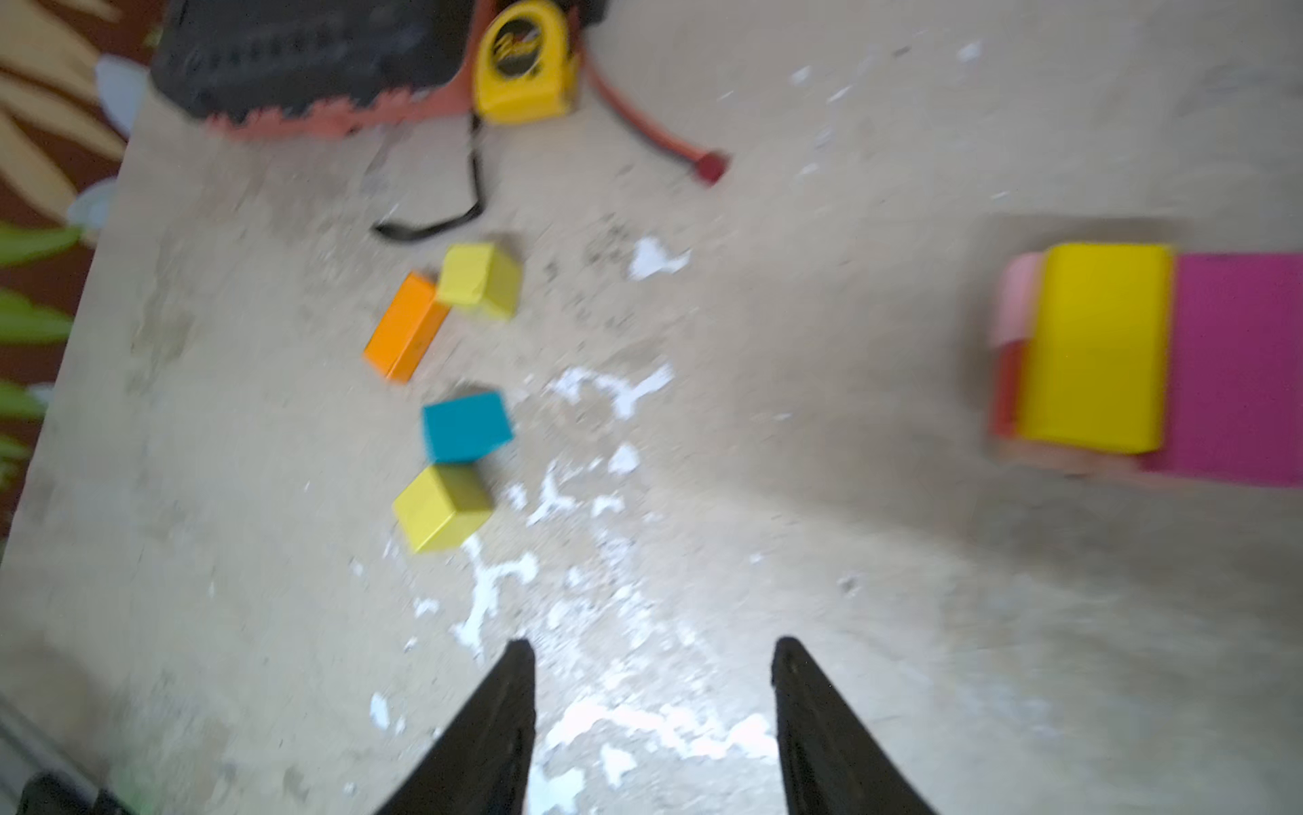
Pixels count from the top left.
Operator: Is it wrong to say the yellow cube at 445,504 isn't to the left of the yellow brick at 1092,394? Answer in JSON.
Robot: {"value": "yes"}
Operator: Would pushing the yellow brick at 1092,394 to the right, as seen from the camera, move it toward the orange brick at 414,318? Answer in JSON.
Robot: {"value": "no"}
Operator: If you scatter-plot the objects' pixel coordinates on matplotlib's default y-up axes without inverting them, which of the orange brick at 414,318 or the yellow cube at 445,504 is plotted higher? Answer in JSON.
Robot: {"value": "the yellow cube"}
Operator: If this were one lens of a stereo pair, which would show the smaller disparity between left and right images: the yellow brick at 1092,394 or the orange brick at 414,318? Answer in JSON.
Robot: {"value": "the orange brick"}
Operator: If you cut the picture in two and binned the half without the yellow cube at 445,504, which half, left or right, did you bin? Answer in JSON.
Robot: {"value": "right"}
